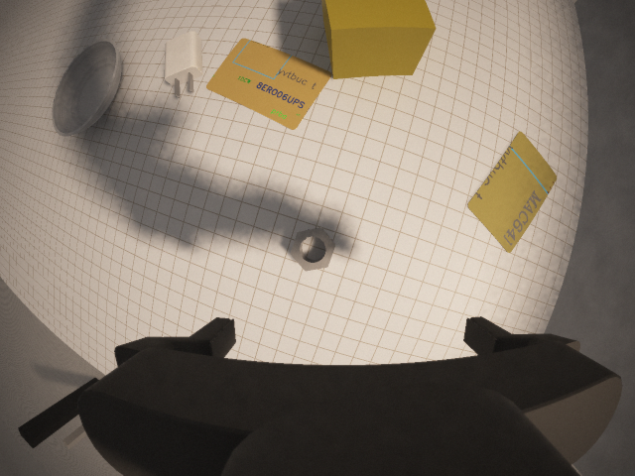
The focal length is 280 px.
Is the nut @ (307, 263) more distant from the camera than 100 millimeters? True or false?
True.
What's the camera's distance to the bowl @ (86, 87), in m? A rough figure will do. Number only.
0.19
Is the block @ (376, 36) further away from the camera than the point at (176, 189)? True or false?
False.
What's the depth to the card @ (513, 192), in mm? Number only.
177
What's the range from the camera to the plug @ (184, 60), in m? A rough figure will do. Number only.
0.17
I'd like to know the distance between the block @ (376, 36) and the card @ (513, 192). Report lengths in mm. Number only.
150
